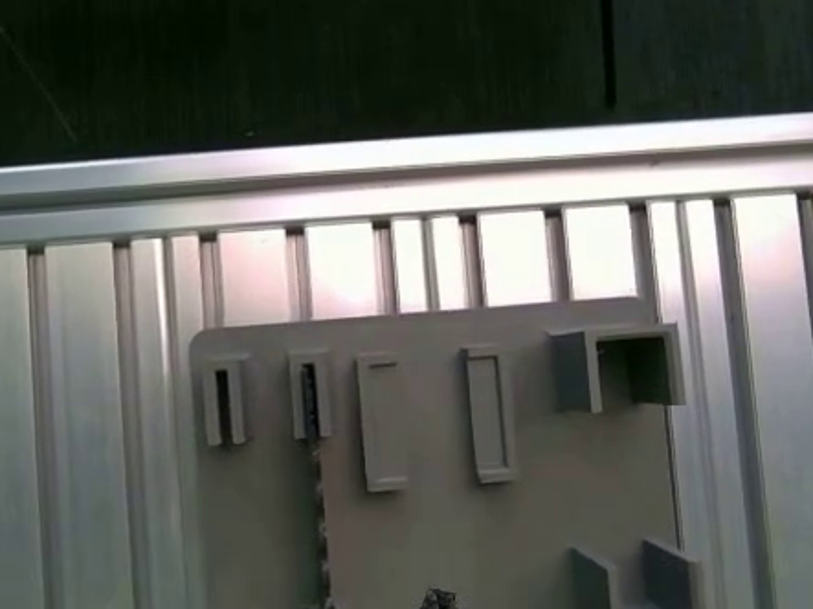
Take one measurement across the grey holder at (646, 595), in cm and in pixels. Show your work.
Physical size ≈ 5.2 cm
Edge pixels: (575, 605), (702, 589)
Apparent size = √((702 − 575)² + (605 − 589)²) = 128 px
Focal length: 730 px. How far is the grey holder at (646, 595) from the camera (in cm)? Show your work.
Depth = focal length × physical size ÷ apparent size = 730 × 5.2 ÷ 128 = 29.7 cm
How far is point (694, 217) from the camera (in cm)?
33.6
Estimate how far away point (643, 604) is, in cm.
30.9
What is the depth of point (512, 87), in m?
1.154
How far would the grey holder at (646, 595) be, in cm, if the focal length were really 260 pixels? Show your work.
Depth = focal length × physical size ÷ apparent size = 260 × 5.2 ÷ 128 = 10.6 cm
